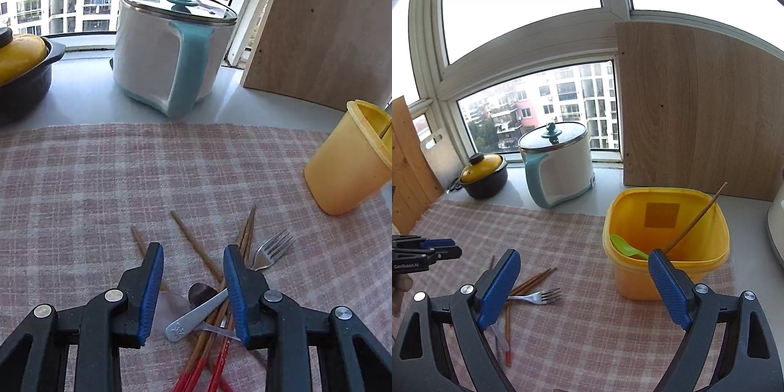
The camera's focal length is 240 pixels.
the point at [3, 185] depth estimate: 20.7 cm
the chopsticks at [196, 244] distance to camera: 23.9 cm
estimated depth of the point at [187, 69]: 23.3 cm
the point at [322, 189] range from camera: 30.4 cm
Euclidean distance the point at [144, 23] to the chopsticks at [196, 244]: 26.0 cm
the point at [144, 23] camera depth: 22.3 cm
